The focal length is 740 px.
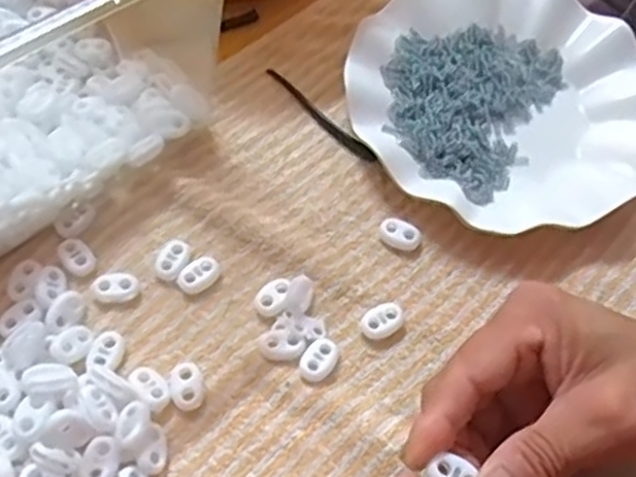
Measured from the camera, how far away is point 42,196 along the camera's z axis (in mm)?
355

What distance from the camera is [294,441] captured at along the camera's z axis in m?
0.338

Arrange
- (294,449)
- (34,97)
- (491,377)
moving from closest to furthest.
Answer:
(491,377)
(294,449)
(34,97)

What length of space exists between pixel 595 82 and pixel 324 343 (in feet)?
0.786

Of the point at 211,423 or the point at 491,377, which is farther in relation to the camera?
the point at 211,423

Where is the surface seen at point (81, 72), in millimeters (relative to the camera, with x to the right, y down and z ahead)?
(-139, -98, 435)

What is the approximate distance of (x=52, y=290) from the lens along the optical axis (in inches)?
14.17

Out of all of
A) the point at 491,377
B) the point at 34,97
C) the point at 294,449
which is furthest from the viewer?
the point at 34,97

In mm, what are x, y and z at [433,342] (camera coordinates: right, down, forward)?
(58, 52, 366)

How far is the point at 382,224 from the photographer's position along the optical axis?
1.285ft

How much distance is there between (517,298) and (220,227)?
164 mm

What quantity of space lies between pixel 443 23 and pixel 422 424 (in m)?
0.272

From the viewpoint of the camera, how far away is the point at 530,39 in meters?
0.460

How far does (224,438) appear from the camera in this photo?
338 millimetres

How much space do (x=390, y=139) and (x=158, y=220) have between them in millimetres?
134

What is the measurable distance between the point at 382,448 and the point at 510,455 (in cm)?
7.2

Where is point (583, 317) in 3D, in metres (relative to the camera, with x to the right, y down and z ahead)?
(0.105, 0.031, 0.289)

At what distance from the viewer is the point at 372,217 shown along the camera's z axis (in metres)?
0.398

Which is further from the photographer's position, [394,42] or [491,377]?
[394,42]

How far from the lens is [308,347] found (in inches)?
13.98

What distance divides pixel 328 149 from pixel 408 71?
0.069 metres

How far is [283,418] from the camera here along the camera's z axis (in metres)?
0.343

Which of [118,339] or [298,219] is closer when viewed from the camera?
[118,339]
